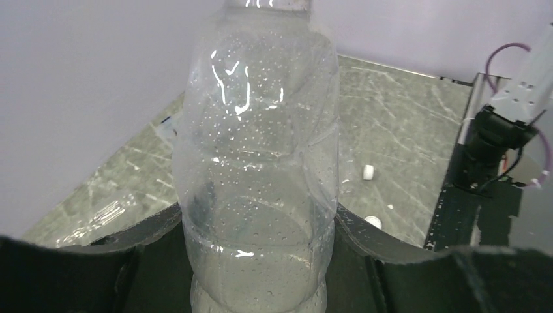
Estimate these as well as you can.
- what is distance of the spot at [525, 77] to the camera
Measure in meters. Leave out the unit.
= 0.405
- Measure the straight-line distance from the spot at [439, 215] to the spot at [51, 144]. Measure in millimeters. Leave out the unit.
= 779
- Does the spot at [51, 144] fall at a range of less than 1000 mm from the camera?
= yes
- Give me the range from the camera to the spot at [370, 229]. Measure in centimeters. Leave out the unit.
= 9.1
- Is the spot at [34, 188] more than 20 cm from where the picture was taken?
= yes
